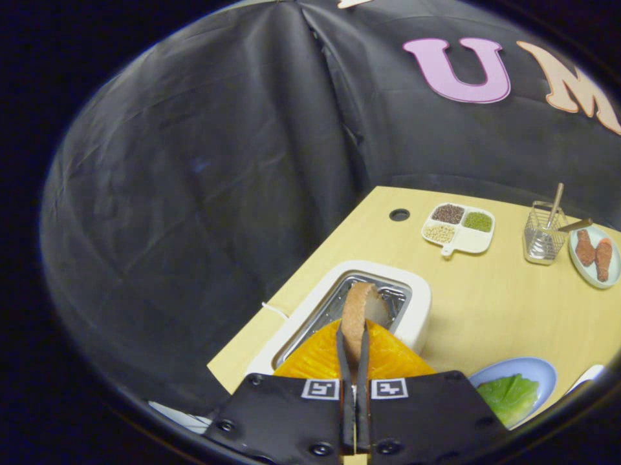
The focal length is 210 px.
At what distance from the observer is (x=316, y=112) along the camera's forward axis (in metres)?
0.593

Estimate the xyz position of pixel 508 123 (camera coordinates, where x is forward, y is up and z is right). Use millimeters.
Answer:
(302, 368, 506)

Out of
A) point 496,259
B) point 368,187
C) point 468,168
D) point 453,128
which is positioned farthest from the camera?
point 368,187

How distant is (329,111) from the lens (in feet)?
1.989

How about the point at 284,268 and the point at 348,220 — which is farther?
the point at 284,268

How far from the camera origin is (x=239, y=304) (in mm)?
634

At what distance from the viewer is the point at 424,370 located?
66 millimetres

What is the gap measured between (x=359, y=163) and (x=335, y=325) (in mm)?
766

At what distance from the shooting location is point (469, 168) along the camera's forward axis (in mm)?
510

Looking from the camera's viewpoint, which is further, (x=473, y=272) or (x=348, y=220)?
(x=348, y=220)

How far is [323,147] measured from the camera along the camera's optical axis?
0.653 m

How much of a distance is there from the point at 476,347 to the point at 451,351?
4.1cm

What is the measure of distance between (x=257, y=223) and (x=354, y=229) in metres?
0.282

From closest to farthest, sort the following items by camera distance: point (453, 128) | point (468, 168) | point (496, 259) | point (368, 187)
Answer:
1. point (496, 259)
2. point (453, 128)
3. point (468, 168)
4. point (368, 187)

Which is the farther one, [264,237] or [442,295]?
[264,237]

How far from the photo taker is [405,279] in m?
0.176

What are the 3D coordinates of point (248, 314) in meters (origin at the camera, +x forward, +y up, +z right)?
(0.655, -0.311, -0.226)

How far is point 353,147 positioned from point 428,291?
2.361 ft

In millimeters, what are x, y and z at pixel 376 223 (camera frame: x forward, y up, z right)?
(524, 28, 167)

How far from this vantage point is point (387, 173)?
0.758 metres

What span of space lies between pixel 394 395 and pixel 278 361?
0.450 feet

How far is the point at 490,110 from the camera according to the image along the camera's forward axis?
1.053 feet

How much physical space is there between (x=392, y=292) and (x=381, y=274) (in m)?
0.025
